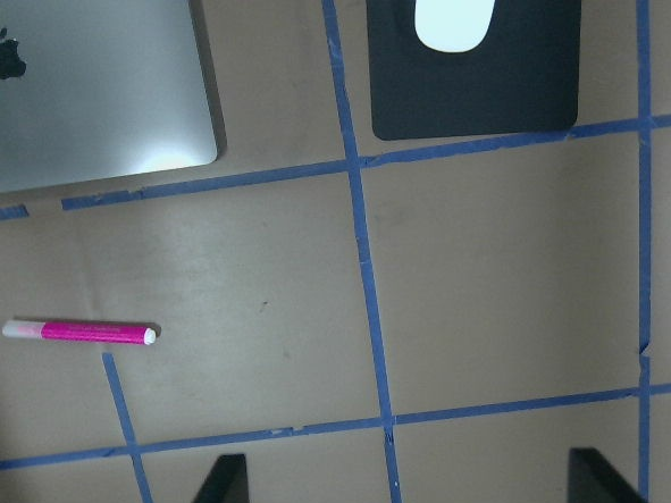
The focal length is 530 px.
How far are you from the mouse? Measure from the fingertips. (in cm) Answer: 34.7 centimetres.
